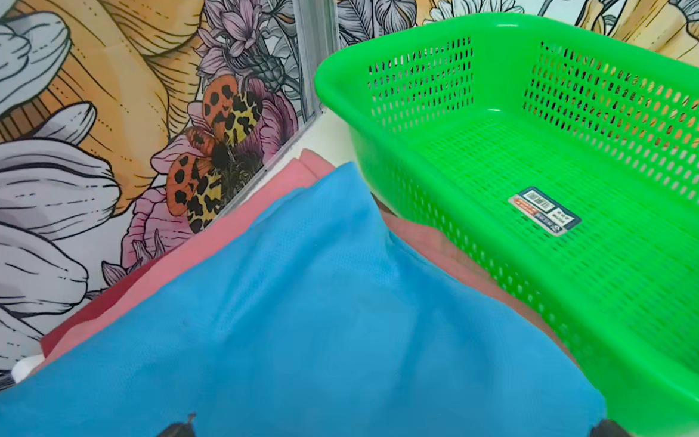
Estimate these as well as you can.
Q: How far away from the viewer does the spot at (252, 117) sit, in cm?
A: 45.5 cm
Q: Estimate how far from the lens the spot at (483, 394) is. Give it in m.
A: 0.148 m
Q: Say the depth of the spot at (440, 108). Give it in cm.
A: 42.5 cm
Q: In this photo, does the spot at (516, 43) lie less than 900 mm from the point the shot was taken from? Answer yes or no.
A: yes
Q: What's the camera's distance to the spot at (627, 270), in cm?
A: 27.7 cm
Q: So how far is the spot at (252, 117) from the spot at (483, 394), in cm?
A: 38.2 cm
